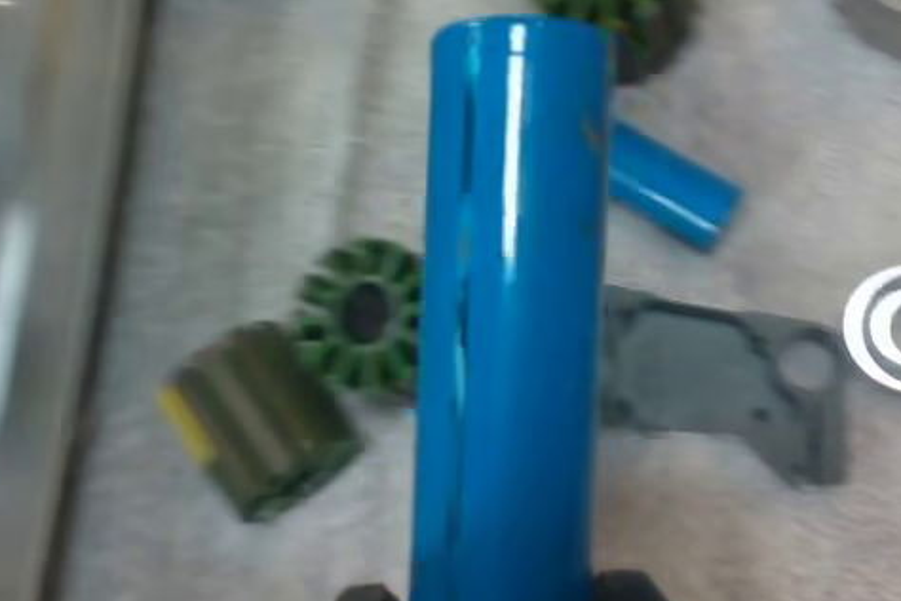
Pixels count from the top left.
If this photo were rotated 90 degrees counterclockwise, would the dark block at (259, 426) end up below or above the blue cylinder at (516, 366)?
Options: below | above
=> below
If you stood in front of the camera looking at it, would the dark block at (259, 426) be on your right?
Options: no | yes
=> yes
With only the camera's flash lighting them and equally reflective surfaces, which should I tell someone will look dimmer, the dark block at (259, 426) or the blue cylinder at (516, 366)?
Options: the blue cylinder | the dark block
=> the dark block
